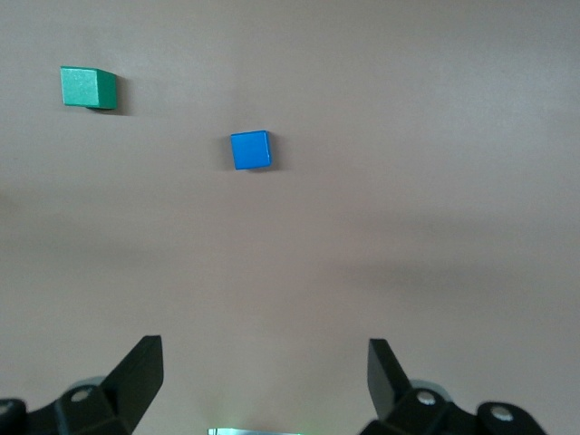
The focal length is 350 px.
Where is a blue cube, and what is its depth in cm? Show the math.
Location: (251, 149)
Opposite edges: (232, 152), (271, 148)
Size in pixels = √((271 − 232)² + (152 − 148)²) = 39 px
Physical size ≈ 5.4 cm
Distance from the camera = focal length × physical size / size in pixels = 350 × 5.4 / 39 = 48.5 cm
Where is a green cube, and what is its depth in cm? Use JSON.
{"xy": [87, 88], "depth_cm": 46.3}
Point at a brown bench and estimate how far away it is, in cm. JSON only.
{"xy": [435, 200], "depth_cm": 55.0}
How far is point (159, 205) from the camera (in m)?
0.551
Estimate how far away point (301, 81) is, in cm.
50.7
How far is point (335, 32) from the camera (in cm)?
49.2
